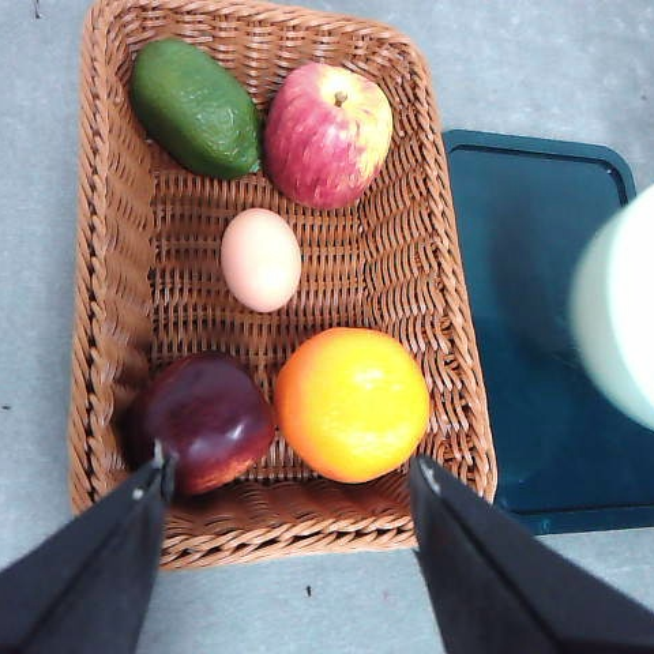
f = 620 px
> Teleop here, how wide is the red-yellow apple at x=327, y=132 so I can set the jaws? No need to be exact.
Looks like 7 cm.
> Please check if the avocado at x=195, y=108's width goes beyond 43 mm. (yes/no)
Yes
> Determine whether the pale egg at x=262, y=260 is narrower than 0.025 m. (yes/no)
No
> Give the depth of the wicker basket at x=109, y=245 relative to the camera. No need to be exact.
Estimated at 30 cm.
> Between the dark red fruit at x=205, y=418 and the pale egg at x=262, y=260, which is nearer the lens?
the dark red fruit
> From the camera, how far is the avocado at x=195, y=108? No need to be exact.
The camera is 33 cm from the avocado at x=195, y=108.
